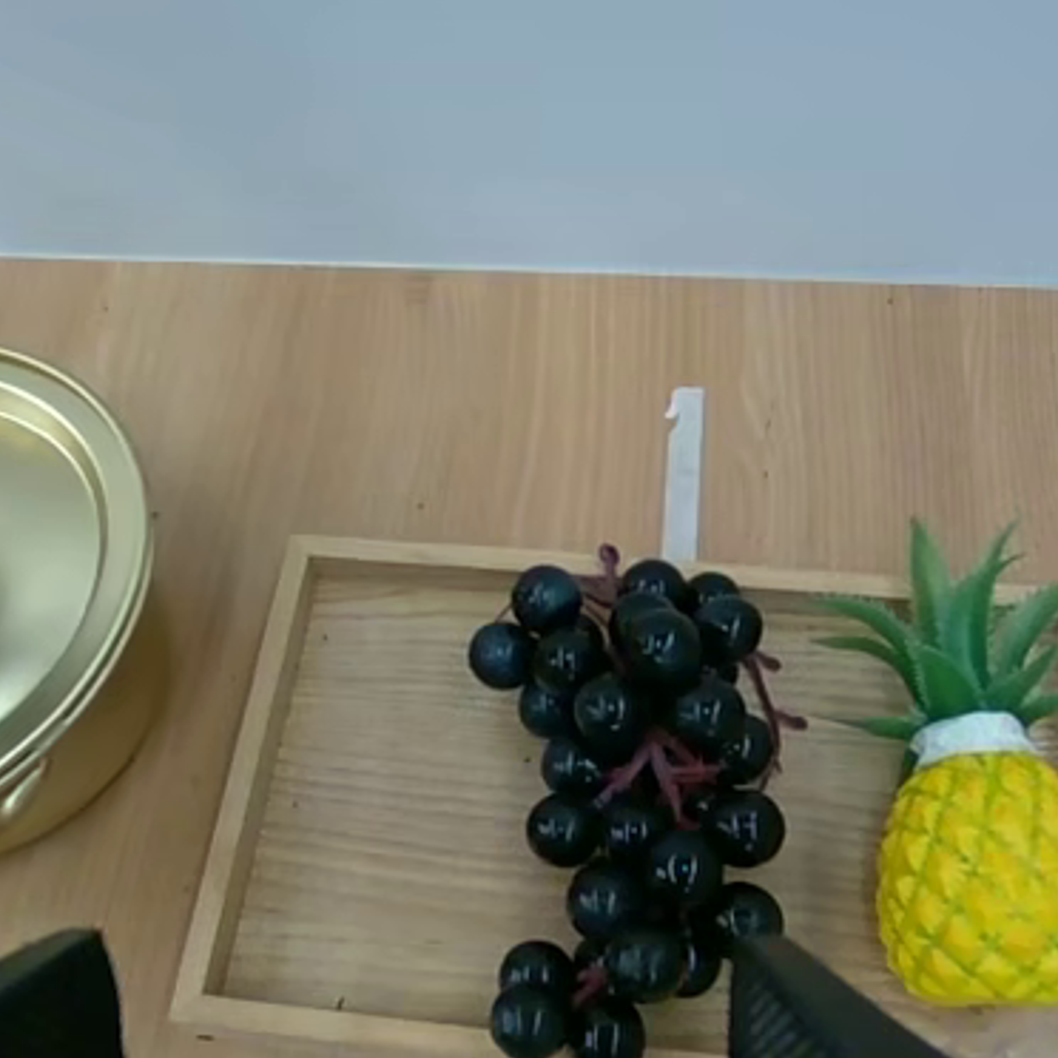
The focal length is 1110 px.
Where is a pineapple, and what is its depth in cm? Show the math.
Pixel: (991, 891)
Endpoints: (952, 579), (1014, 1002)
Size in pixels = sqrt((1014 - 952)^2 + (1002 - 579)^2) = 428 px
Real size ≈ 11.2 cm
Distance from the camera = focal length * real size / size in pixels = 1110 * 11.2 / 428 = 29.0 cm
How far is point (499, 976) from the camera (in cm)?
32.0
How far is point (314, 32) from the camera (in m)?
0.366
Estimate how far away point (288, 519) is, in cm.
40.6
